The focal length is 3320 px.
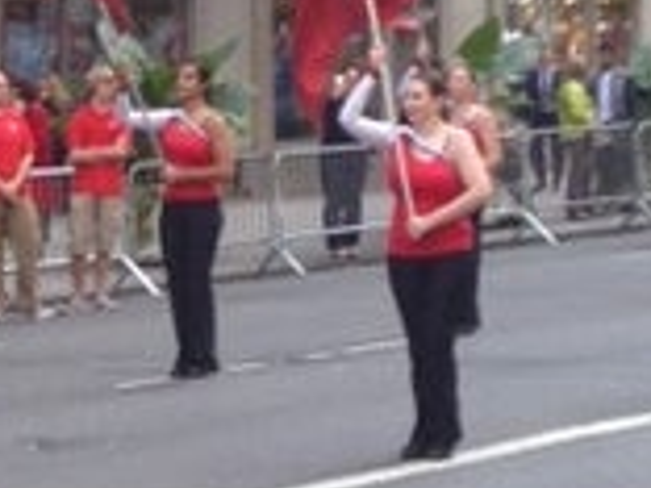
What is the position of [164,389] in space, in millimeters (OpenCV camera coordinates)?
(-865, 790, 17962)

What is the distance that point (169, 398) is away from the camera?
1746cm

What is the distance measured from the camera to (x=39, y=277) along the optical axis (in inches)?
984

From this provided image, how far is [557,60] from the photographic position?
40.2 m

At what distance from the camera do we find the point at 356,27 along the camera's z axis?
18997mm

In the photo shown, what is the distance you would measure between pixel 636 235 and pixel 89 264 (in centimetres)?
838

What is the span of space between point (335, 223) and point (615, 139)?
4.10m

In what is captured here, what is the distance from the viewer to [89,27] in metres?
35.5

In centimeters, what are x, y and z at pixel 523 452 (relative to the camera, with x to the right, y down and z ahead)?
(85, 91, 1460)

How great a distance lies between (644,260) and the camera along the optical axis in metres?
27.6

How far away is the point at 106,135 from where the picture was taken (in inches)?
961

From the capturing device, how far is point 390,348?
2005 cm

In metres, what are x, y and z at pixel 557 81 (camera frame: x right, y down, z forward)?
(2.46, -1.74, 36.11)

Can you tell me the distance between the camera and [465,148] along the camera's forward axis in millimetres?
14405
